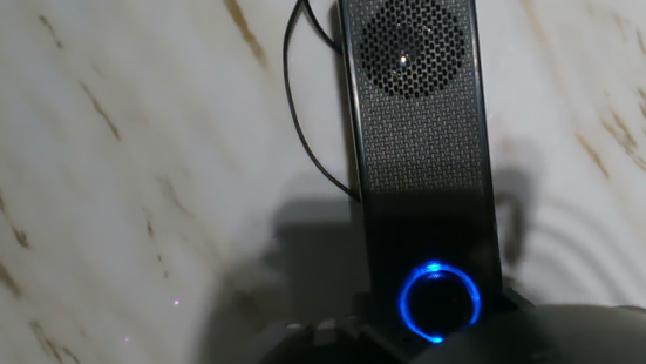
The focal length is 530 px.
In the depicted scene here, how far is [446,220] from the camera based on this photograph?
238 mm

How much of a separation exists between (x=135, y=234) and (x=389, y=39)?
0.178 metres

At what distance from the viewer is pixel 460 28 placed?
0.231 metres

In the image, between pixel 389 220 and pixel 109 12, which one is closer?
pixel 389 220

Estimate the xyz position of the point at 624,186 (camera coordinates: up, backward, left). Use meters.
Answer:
(-0.002, -0.289, -0.155)

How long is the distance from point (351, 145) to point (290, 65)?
0.175 feet

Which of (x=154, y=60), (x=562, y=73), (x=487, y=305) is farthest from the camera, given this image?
(x=154, y=60)

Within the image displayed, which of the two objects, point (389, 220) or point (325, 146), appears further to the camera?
point (325, 146)

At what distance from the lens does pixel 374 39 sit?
238 mm

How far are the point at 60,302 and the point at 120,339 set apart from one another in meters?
0.040

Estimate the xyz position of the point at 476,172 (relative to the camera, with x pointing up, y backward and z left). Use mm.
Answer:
(4, -236, -64)

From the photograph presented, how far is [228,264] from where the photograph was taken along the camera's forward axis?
31.3 centimetres

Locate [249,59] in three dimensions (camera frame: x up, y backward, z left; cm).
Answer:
(6.6, -30.6, 4.1)

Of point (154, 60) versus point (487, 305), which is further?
point (154, 60)

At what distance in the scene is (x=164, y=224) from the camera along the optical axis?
1.035ft

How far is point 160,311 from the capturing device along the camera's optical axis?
318 millimetres

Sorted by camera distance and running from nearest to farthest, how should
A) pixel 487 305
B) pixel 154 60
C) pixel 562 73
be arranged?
pixel 487 305 → pixel 562 73 → pixel 154 60

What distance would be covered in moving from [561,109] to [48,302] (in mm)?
298

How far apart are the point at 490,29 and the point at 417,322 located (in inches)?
6.06

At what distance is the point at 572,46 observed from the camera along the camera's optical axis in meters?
0.287

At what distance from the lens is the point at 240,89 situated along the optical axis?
12.09 inches

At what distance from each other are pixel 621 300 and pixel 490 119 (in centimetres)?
11.7

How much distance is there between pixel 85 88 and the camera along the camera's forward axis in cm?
31.6
